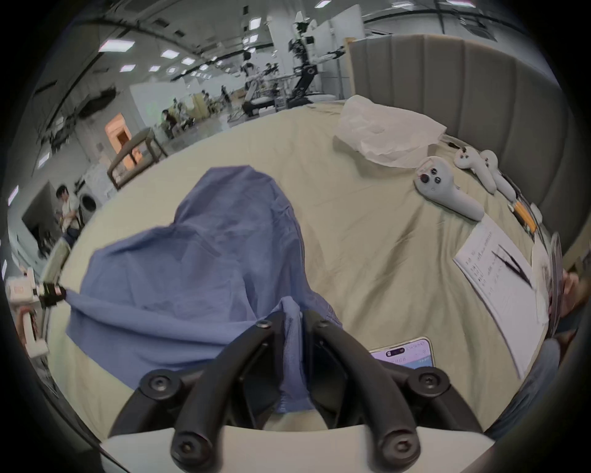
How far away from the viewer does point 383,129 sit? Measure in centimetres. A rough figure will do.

26 cm.

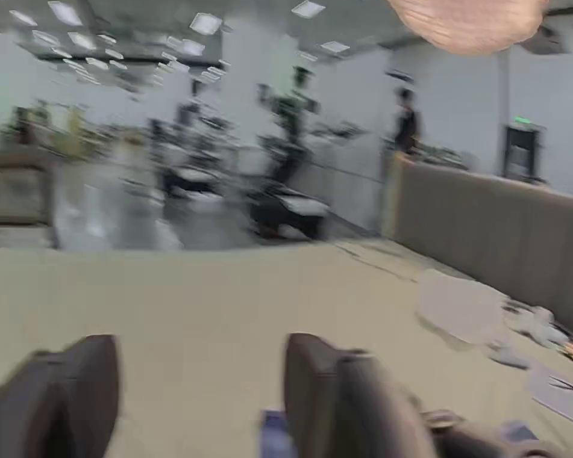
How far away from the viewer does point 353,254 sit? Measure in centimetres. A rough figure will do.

131 cm.

